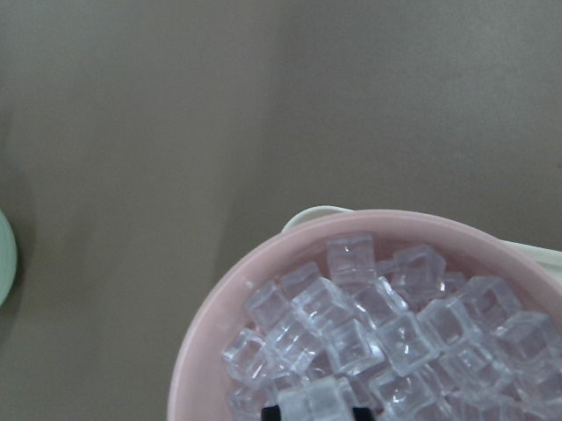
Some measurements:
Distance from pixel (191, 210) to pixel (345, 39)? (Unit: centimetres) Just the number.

17.5

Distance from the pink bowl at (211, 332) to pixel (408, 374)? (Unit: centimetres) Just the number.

10.6

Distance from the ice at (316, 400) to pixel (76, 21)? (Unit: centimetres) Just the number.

36.4

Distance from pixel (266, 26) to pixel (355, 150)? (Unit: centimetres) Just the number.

12.2

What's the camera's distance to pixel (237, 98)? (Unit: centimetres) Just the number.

31.7

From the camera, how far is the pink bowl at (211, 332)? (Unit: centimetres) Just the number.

21.6

